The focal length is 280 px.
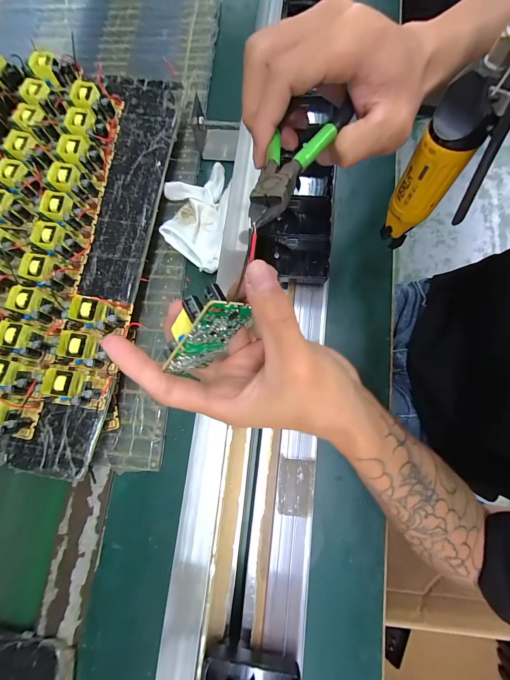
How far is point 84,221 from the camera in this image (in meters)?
0.304

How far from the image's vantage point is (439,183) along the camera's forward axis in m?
0.190

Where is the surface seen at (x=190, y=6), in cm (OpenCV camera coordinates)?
(-9.7, -50.4, 42.4)

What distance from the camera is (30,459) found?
26.2 cm

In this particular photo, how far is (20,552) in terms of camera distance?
0.357 meters

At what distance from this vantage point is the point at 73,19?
0.425m

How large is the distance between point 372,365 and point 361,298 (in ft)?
0.263

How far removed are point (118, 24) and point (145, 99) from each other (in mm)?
198

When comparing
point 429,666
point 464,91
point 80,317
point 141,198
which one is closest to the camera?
point 464,91

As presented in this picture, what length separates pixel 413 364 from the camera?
0.409m

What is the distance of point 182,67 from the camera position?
15.76 inches

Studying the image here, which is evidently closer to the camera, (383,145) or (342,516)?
(383,145)

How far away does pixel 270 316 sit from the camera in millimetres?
140

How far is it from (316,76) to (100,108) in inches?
11.98

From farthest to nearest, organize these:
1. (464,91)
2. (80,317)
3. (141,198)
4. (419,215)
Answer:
(141,198) → (80,317) → (419,215) → (464,91)

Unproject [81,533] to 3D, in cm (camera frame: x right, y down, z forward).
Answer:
(-18.1, 20.2, 28.3)

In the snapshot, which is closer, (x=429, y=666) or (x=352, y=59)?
(x=352, y=59)

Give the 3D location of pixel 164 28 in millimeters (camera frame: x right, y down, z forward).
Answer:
(-135, -464, 416)

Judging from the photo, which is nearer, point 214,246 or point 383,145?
point 383,145

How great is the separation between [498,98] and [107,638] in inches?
20.09

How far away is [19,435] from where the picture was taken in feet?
0.858

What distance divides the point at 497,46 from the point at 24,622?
1.876 ft

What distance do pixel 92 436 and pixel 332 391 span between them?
9.43 inches
